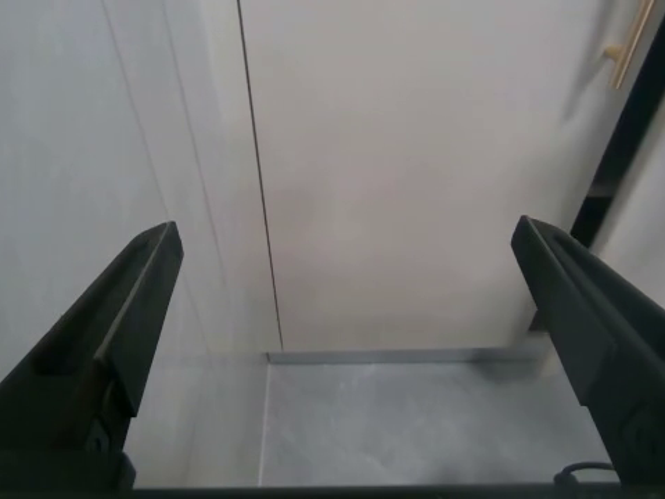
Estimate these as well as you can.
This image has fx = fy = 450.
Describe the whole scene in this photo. Two dark gripper fingers reach in from the left and right edges, with nothing held between them. Beyond them are a plain pale panel with a brass-coloured handle at the upper right, a glossy light surface with faint veins on the left, and a smooth grey surface below. A short piece of dark cable shows near the bottom right.
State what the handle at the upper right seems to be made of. It seems to be made of metal with a brass or gold-toned finish.
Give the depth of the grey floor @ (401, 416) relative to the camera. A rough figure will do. 778 mm
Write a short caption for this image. An empty dark gripper faces a pale panel with a gold-toned handle.
